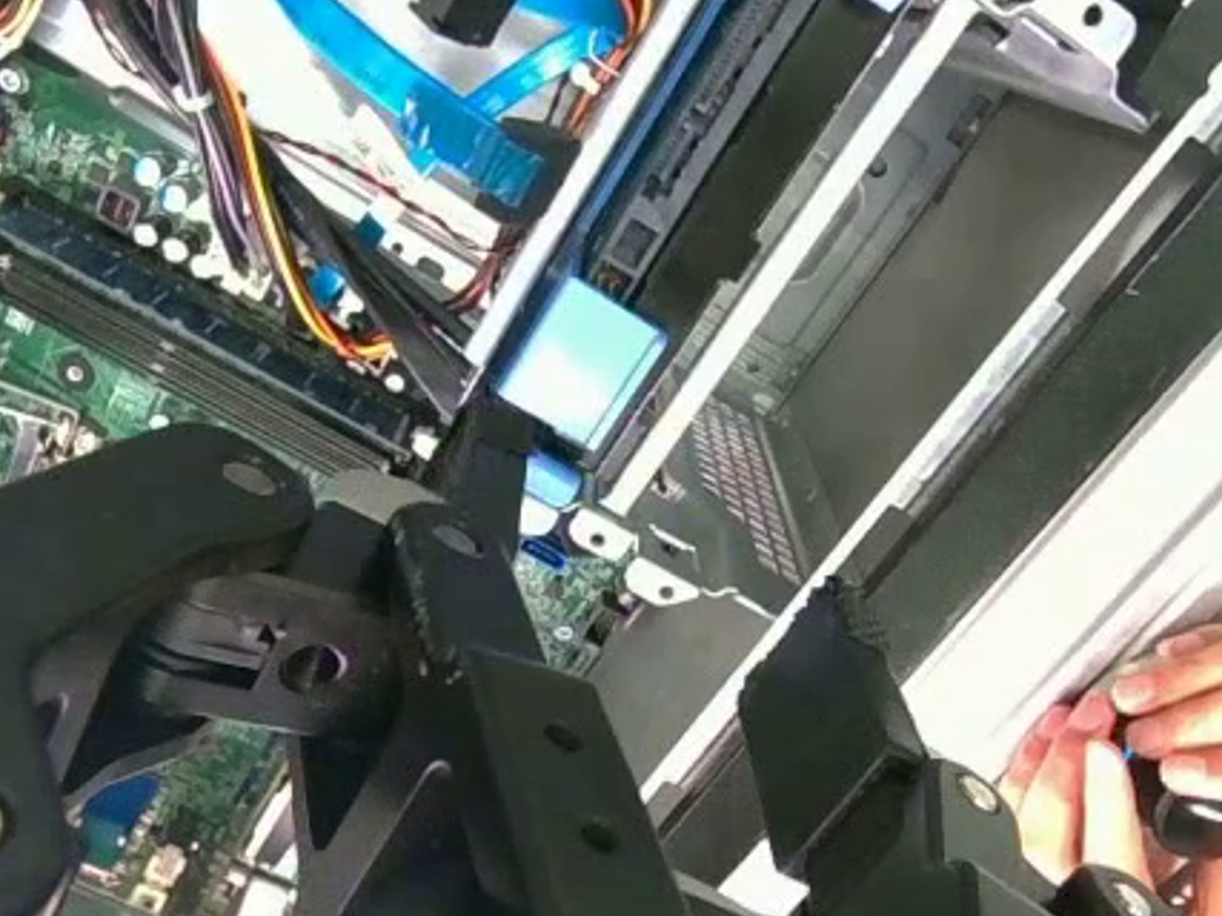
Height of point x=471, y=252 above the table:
0.05 m
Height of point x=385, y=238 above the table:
0.05 m
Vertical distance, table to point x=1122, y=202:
0.16 m
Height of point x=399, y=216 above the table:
0.05 m
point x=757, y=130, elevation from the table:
0.15 m
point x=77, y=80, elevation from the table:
0.00 m
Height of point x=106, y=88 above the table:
0.00 m
